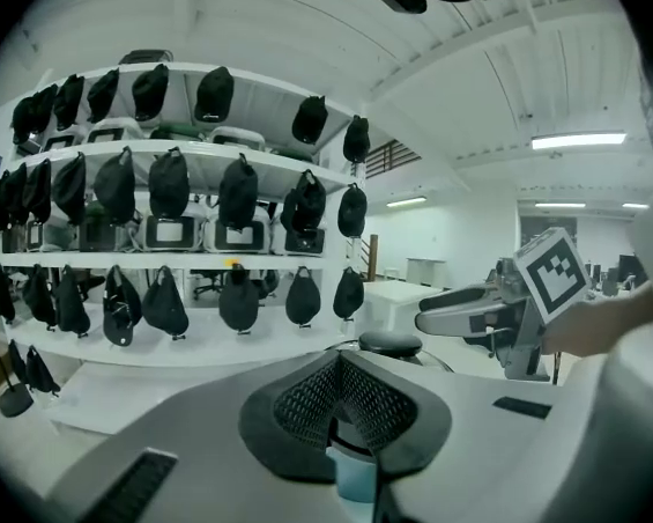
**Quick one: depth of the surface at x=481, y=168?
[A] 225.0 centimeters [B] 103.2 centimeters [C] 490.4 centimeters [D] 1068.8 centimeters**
A

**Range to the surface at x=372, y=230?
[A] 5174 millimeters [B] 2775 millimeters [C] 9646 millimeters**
A

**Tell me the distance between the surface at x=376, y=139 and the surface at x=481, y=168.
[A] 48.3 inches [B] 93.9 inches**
B

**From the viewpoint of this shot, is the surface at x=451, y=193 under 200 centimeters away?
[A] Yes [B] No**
B

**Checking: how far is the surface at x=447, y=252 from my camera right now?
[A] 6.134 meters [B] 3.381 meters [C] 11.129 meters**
B

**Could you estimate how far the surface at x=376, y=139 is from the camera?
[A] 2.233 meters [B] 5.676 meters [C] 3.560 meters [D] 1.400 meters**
C

